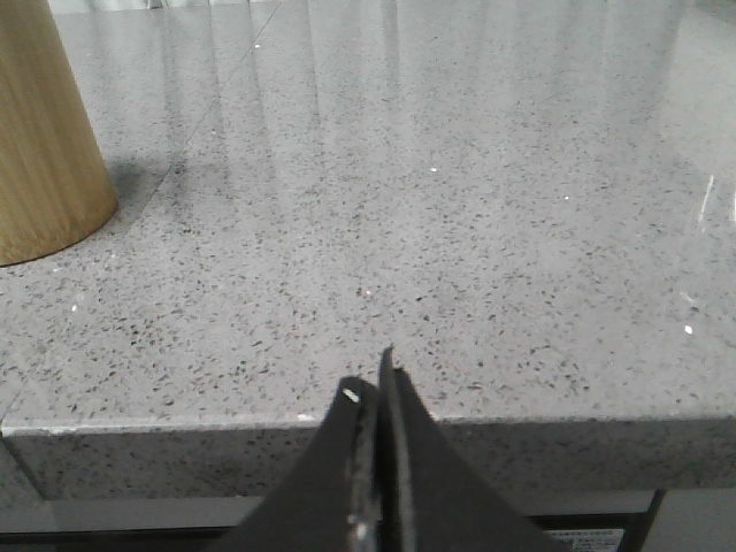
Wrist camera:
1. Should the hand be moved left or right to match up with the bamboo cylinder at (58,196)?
Left
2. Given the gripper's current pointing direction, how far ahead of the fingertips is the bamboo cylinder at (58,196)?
5.6 inches
